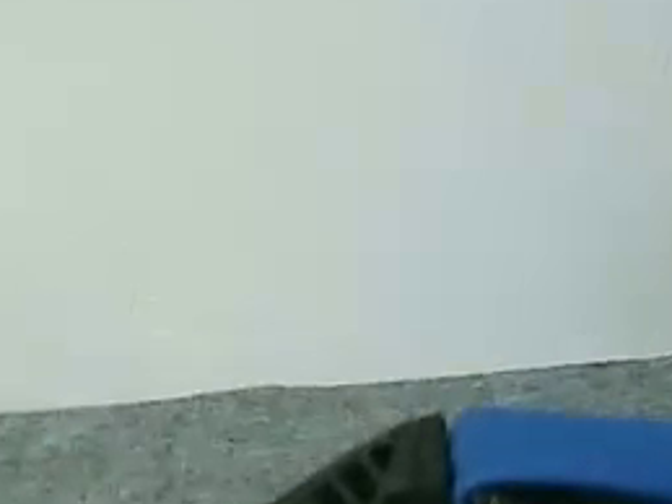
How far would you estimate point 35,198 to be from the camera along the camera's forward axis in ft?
1.42

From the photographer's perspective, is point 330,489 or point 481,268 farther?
point 481,268

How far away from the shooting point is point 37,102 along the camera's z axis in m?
0.41

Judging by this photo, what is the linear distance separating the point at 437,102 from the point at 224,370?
0.15 meters

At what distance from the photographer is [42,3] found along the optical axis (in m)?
0.39

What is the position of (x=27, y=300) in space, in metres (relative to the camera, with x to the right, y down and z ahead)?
(-0.113, 0.018, 0.459)

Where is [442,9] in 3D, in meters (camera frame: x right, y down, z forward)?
(0.033, -0.077, 0.370)

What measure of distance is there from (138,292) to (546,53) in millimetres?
178

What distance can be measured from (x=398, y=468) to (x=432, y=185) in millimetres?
289

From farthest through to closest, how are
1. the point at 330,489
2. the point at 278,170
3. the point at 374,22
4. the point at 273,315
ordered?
the point at 273,315
the point at 278,170
the point at 374,22
the point at 330,489

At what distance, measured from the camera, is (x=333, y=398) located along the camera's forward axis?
461mm

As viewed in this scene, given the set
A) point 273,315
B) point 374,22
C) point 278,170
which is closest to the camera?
point 374,22

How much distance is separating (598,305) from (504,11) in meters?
0.12

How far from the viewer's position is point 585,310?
433 millimetres

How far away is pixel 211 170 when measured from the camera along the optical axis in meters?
0.42

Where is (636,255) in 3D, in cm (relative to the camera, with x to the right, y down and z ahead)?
(10.9, 0.1, 41.6)

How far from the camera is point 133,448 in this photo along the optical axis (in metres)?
0.46

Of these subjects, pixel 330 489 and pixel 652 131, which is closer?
pixel 330 489

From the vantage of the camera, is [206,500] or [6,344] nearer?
[206,500]

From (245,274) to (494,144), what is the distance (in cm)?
10.7

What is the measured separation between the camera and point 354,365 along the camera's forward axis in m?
0.46

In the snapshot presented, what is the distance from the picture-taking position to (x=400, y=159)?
40.4 centimetres

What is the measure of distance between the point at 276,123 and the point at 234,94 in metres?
0.02
